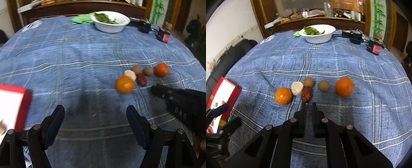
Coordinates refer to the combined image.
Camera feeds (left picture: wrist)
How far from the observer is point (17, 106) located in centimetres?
13.4

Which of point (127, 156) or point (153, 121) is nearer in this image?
point (127, 156)

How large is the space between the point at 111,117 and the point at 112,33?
0.969 ft

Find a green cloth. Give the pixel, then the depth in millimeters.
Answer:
[82,19], 388 millimeters

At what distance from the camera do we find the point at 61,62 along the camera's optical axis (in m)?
0.212

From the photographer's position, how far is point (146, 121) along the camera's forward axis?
82 mm

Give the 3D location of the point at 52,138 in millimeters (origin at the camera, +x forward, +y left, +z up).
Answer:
(69, 41, -46)

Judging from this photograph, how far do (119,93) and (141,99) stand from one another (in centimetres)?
4.2

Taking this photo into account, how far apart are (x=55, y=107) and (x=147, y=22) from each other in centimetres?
44.3

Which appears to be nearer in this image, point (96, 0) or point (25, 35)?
point (25, 35)

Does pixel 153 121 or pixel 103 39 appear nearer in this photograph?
pixel 153 121

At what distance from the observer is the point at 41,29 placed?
13.64 inches

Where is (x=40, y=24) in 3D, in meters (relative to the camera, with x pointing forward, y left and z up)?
(0.375, 0.314, 0.300)

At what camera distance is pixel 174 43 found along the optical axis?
336 millimetres

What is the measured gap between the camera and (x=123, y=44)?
10.06 inches

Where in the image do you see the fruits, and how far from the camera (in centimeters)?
[124, 84], 16.5 centimeters

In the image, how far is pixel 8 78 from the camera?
17.5cm

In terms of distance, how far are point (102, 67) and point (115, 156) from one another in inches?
6.60

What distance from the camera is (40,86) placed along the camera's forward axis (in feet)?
0.562
